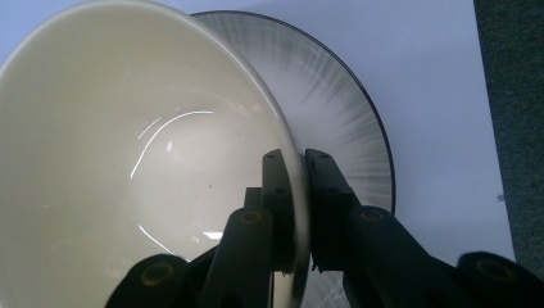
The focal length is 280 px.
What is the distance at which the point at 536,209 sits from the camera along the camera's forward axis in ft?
2.344

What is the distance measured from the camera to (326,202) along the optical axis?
75 mm

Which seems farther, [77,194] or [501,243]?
[77,194]

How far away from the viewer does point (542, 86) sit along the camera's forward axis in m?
0.697

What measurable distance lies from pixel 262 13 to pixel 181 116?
80mm

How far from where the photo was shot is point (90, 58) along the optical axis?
0.119 meters

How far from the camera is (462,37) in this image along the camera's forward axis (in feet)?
0.489

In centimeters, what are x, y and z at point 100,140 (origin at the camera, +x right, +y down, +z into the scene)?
(-10.3, -0.8, 16.8)

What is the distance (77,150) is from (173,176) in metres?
0.057

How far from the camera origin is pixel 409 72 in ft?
0.507

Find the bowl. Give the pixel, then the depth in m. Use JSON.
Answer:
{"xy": [128, 167], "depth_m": 0.178}

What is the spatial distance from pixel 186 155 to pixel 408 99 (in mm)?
135

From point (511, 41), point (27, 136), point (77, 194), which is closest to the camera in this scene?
point (27, 136)

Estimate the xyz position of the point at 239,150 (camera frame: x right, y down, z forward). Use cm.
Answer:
(-1.9, -0.2, 16.5)

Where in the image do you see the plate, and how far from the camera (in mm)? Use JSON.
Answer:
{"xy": [345, 102], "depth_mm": 141}

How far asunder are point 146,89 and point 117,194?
0.241 ft

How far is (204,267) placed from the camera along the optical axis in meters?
0.063

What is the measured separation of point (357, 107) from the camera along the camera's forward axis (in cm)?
13.8
